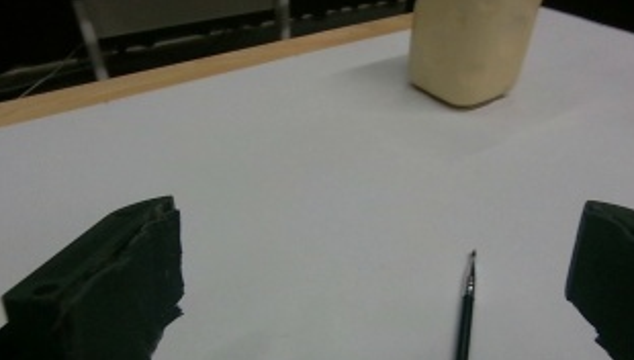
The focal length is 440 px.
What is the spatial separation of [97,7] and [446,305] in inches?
68.29

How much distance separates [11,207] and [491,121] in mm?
362

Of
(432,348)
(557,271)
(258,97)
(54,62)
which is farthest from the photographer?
(54,62)

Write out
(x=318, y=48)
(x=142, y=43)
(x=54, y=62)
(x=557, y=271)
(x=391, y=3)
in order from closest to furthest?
(x=557, y=271), (x=318, y=48), (x=54, y=62), (x=142, y=43), (x=391, y=3)

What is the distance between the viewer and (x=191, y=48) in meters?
2.115

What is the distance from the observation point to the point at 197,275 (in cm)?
23.9

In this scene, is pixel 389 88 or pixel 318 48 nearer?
pixel 389 88

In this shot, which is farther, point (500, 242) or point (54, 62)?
point (54, 62)

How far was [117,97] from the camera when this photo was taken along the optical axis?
446 millimetres

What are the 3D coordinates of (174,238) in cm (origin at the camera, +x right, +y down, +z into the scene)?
(-2.9, 1.2, 9.0)

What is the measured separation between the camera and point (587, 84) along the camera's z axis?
0.441 m

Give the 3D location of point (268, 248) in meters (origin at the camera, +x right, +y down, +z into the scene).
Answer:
(-0.028, 0.040, 0.256)

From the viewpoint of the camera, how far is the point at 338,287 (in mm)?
233

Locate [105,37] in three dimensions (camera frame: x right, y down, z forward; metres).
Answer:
(-0.768, -0.515, 1.656)

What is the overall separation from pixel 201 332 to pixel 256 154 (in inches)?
6.07

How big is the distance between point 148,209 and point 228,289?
15.3cm

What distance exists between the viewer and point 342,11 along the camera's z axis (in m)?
2.650

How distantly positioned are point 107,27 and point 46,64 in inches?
17.57

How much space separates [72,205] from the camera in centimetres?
28.3

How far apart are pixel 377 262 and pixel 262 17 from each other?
2.297 metres

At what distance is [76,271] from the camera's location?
67mm

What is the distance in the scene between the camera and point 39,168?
31.4 cm

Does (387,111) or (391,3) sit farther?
(391,3)
